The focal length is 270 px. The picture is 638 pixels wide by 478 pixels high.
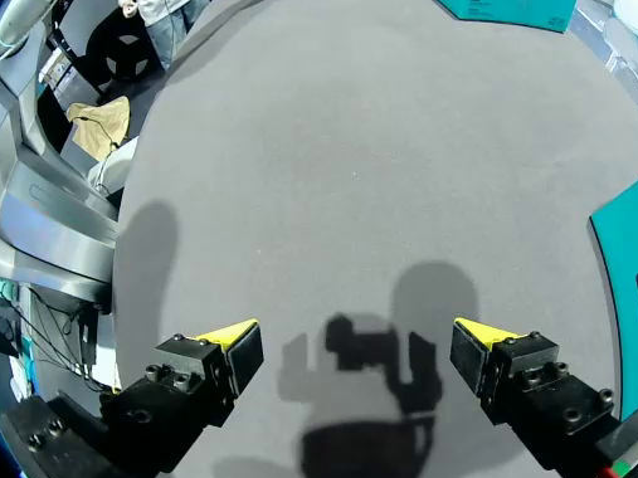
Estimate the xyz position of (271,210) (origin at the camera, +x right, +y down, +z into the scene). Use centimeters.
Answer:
(-4.8, -2.8, 26.4)

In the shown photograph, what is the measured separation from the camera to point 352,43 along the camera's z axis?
32.9cm

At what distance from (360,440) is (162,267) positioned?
0.906ft

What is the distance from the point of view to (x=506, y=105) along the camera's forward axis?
23.8cm

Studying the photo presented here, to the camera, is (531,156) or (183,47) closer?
(531,156)

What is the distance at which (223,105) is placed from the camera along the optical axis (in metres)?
0.343

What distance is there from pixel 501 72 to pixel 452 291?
1.047 feet

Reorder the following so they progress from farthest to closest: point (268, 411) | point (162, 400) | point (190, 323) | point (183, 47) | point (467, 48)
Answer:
1. point (183, 47)
2. point (467, 48)
3. point (190, 323)
4. point (268, 411)
5. point (162, 400)

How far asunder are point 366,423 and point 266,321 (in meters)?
0.126

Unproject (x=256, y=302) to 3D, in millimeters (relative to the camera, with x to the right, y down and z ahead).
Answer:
(-59, 59, 238)

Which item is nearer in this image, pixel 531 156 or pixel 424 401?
pixel 424 401

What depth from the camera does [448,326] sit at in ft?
0.629

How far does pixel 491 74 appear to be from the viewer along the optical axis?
256 millimetres

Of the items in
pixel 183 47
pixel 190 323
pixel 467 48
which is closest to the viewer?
pixel 190 323

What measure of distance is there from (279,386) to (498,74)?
0.459 metres

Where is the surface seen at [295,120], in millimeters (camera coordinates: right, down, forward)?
(-32, -141, 296)

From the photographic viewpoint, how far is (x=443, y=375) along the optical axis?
0.180 meters

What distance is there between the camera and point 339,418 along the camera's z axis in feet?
0.622

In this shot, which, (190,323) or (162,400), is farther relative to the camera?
(190,323)

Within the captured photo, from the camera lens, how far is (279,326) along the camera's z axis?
22.7 centimetres

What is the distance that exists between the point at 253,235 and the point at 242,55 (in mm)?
355

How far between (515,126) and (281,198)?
281 millimetres

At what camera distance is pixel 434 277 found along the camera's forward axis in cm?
20.7
